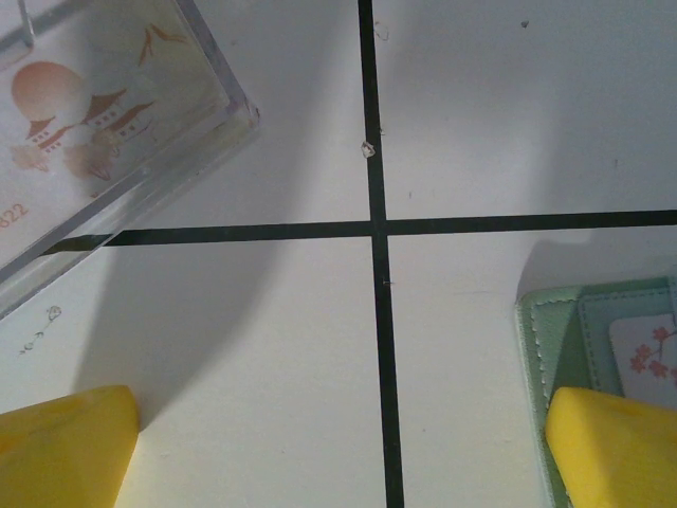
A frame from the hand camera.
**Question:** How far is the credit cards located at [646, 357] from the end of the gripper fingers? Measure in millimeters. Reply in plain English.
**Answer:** Straight-line range from the fingertips to the credit cards located at [646, 357]: 70 millimeters.

